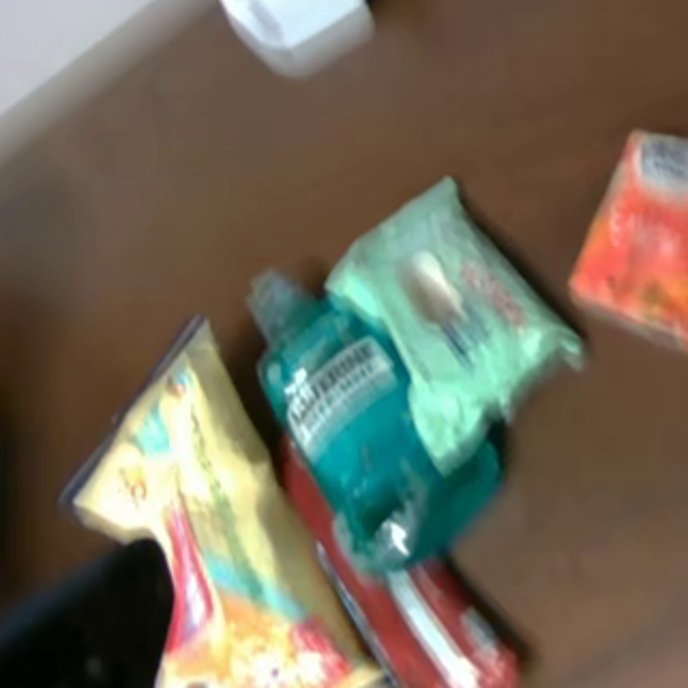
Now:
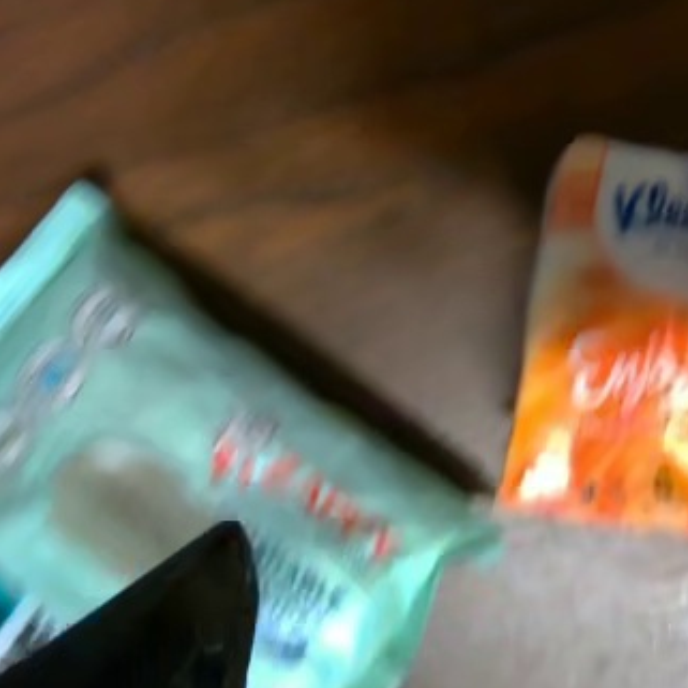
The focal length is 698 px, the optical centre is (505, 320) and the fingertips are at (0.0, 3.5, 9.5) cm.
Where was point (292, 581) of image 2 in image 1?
[473, 322]
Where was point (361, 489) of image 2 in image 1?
[514, 294]
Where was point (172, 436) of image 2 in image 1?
[449, 257]
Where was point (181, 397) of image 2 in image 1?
[456, 245]
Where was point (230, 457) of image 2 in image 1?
[467, 271]
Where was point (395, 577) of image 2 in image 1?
[518, 333]
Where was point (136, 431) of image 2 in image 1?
[436, 253]
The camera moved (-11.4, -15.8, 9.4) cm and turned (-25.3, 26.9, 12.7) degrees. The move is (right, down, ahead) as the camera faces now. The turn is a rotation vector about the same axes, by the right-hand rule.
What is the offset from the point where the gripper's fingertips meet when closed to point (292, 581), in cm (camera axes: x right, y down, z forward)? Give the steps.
Match in image 1: (473, 322)
Lens distortion: small
With the camera's turn undone = (473, 322) rotated by (25.3, -26.9, -12.7) degrees = (41, 16)
Disparity in y = 16 - 581 = -565 px
Pixels from centre = 16 - 320 = -304 px
Depth = (focal length * move down - pixels from centre * move ahead) / disparity = (698 * (-15.8) - (-304) * 9.4) / (-565) = (-11028.4 - (-2857.6)) / (-565) = -8170.8 / (-565) = 14.5 cm
Right of the camera = (x - centre x) * depth / focal length = (292 - 505) * 14.5 / 698 = -4.4 cm
Down from the camera = (y - centre y) * depth / focal length = (581 - 320) * 14.5 / 698 = 5.4 cm
Offset = (right, down, depth) - fingertips = (-4.4, 5.4, 14.5) - (0.0, 3.5, 9.5) = (-4.4, 1.9, 5.0) cm
Between the fingers? no
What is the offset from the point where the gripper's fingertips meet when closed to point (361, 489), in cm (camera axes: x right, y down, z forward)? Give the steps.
Match in image 1: (514, 294)
Lens distortion: small
With the camera's turn undone = (514, 294) rotated by (25.3, -26.9, -12.7) degrees = (85, -30)
Disparity in y = -30 - 489 = -519 px
Pixels from centre = -30 - 320 = -350 px
Depth = (focal length * move down - pixels from centre * move ahead) / disparity = (698 * (-15.8) - (-350) * 9.4) / (-519) = (-11028.4 - (-3290)) / (-519) = -7738.4 / (-519) = 14.9 cm
Right of the camera = (x - centre x) * depth / focal length = (361 - 505) * 14.9 / 698 = -3.1 cm
Down from the camera = (y - centre y) * depth / focal length = (489 - 320) * 14.9 / 698 = 3.6 cm
Offset = (right, down, depth) - fingertips = (-3.1, 3.6, 14.9) - (0.0, 3.5, 9.5) = (-3.1, 0.1, 5.4) cm
Between the fingers? no
